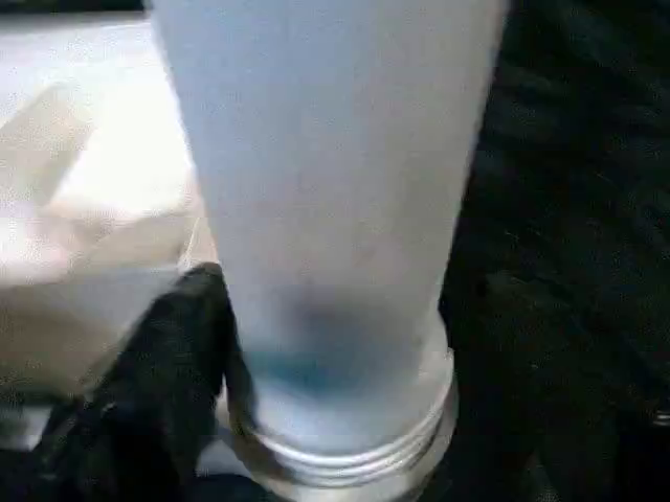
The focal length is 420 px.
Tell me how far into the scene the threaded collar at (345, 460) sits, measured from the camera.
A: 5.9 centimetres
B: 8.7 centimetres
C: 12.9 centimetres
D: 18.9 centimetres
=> B
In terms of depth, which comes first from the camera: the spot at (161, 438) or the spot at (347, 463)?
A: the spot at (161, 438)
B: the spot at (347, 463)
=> A
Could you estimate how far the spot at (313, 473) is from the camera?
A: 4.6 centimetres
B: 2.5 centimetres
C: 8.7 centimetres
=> C
